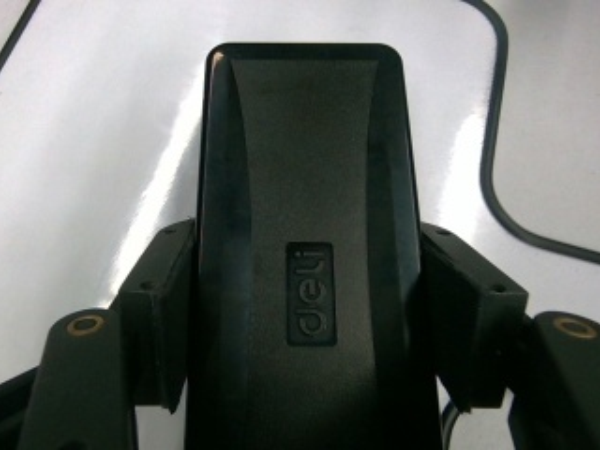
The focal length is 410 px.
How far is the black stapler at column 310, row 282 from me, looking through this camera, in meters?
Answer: Around 0.078 meters.
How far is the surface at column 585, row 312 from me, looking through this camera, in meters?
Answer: Around 0.117 meters.
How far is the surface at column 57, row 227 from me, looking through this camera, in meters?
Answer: Around 0.115 meters.
